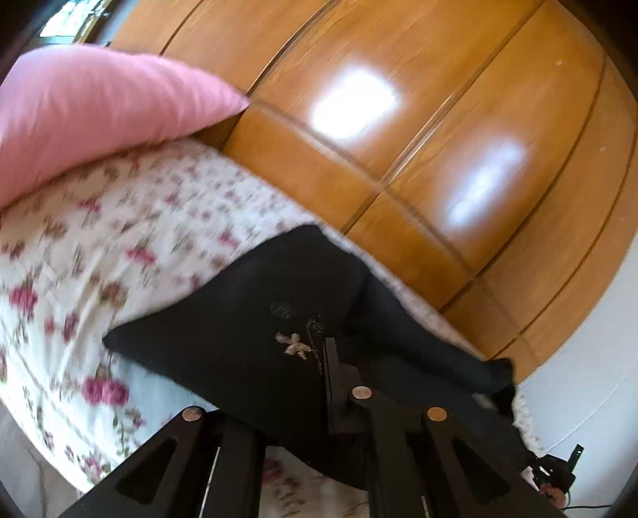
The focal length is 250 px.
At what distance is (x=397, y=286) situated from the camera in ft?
1.533

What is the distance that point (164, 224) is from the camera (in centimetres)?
20.5

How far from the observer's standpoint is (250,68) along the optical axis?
1.273 ft

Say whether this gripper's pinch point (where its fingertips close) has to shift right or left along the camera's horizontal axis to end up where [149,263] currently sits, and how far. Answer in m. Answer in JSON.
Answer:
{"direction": "left", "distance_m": 0.138}

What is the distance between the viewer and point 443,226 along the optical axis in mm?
512

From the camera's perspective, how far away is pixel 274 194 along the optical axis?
0.443 meters

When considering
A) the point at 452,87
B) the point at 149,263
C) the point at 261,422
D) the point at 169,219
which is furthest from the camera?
the point at 452,87

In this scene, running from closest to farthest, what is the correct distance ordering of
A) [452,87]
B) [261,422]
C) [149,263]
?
1. [261,422]
2. [149,263]
3. [452,87]

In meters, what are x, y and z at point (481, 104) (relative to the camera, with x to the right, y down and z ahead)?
(0.384, -0.388, 0.357)

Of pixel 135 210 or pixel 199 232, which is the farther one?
pixel 199 232

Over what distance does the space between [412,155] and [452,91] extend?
20.0 centimetres

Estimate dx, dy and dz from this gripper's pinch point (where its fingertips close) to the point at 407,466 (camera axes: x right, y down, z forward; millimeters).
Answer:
(24, 15, -87)

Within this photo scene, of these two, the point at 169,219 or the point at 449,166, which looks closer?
the point at 169,219

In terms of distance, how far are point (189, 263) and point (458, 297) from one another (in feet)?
2.151

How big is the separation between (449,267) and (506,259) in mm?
195

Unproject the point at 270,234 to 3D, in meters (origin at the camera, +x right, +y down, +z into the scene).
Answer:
(-0.059, -0.051, 0.316)

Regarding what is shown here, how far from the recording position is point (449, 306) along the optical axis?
608 mm

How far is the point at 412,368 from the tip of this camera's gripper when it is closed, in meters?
0.178

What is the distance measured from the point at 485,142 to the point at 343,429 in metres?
0.621

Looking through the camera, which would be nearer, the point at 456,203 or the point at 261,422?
the point at 261,422

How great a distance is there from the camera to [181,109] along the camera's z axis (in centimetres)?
27.9

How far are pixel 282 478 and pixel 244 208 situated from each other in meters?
0.320

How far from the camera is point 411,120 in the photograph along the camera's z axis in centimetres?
41.3

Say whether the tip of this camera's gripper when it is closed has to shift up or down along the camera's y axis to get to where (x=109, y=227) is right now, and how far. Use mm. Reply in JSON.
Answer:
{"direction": "up", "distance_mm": 74}

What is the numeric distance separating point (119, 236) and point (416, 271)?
1.948 feet

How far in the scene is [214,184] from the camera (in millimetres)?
326

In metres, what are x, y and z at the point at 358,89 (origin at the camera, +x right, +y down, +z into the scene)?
(0.092, -0.385, 0.399)
